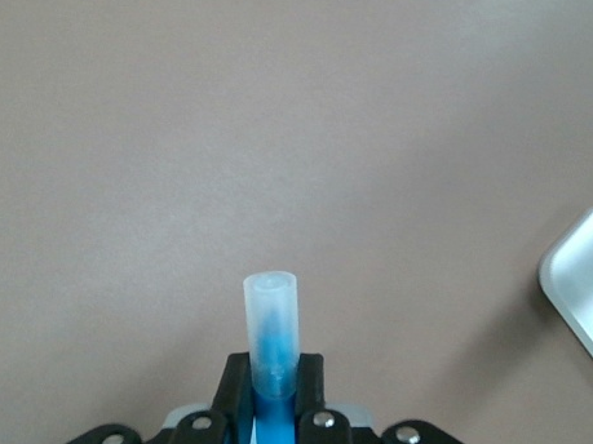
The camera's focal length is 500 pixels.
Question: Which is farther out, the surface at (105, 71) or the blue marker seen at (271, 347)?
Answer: the surface at (105, 71)

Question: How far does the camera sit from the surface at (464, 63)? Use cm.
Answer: 46.1 centimetres

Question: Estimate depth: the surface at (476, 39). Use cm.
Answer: 46.9 centimetres

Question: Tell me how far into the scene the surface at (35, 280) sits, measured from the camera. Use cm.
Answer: 34.1 centimetres

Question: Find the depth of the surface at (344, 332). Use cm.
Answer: 39.3 centimetres

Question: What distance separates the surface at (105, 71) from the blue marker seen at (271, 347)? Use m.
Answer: 0.305 metres

